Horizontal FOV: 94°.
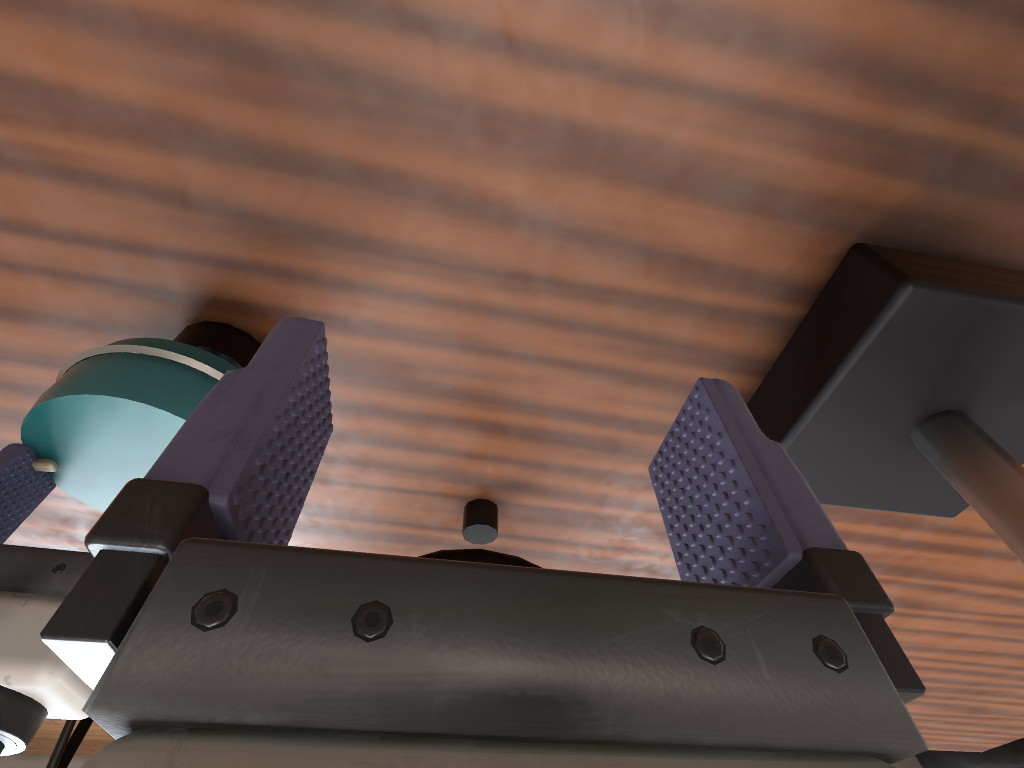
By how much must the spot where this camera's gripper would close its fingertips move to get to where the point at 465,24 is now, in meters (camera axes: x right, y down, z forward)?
(-0.022, -0.185, 0.107)

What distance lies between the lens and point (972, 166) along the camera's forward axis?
28.4cm

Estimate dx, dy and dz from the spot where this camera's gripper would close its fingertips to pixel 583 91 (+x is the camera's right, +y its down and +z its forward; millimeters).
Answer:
(40, -164, 126)

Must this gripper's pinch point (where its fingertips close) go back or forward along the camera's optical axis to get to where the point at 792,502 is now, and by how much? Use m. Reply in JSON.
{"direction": "back", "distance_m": 0.037}

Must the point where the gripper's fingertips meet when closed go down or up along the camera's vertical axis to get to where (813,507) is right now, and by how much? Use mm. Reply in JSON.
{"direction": "down", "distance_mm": 19}

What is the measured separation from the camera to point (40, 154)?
0.274m

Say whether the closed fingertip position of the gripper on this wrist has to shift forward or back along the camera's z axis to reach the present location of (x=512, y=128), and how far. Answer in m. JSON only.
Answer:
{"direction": "forward", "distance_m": 0.137}

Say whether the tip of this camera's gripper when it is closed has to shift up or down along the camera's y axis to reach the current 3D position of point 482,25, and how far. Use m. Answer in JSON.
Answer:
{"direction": "up", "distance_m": 0.185}

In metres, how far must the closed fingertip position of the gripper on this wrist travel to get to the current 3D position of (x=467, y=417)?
0.283

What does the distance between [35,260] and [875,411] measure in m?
0.576

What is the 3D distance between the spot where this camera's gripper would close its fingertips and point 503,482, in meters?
0.349

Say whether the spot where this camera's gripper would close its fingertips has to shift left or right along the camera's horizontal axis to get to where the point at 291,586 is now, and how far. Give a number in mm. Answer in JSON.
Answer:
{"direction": "left", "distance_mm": 26}

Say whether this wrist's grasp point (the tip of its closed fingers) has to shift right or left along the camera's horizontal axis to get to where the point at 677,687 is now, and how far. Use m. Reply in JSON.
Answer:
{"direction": "right", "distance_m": 0.021}

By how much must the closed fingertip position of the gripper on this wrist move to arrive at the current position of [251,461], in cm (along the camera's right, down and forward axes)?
(-4.3, 0.8, -5.0)

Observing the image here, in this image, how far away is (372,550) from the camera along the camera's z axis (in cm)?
54.2

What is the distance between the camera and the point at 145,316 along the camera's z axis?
34.4 cm

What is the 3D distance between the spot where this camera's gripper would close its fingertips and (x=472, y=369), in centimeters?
24.9

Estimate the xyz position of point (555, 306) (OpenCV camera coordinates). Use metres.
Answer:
(0.031, -0.056, 0.342)

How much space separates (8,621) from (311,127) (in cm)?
26.9

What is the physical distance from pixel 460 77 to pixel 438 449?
0.956 feet
